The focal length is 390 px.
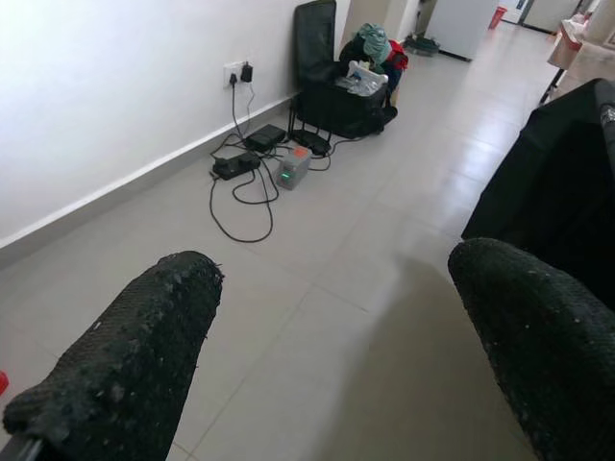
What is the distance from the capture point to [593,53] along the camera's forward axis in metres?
1.054

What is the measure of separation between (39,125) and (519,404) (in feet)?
3.443

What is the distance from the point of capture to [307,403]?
851 millimetres

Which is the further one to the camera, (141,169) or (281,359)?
(141,169)

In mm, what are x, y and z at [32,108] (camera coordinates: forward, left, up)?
(837, 591, 254)

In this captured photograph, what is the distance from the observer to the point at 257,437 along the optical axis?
0.793m

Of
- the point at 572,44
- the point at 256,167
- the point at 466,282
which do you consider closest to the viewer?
the point at 466,282

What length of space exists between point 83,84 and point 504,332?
1067 millimetres

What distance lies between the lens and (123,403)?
0.059 meters

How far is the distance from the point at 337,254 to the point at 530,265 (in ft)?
3.668

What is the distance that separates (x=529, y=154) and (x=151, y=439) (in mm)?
929

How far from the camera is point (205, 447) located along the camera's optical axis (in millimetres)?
768

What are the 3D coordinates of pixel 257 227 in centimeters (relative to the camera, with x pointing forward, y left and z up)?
(122.0, 16.2, 0.0)

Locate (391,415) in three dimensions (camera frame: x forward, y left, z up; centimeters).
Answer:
(86.1, -18.2, -41.7)

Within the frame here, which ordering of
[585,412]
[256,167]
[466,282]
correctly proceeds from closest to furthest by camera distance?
[585,412] < [466,282] < [256,167]

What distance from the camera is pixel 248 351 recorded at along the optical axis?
907mm

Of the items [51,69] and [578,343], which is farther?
[51,69]

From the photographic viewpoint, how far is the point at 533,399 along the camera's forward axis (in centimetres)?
7.0

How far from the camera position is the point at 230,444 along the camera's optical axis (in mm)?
777

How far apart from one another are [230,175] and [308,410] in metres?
0.830

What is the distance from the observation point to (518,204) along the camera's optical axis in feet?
2.826

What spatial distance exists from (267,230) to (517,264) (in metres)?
1.147

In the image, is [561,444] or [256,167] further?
[256,167]
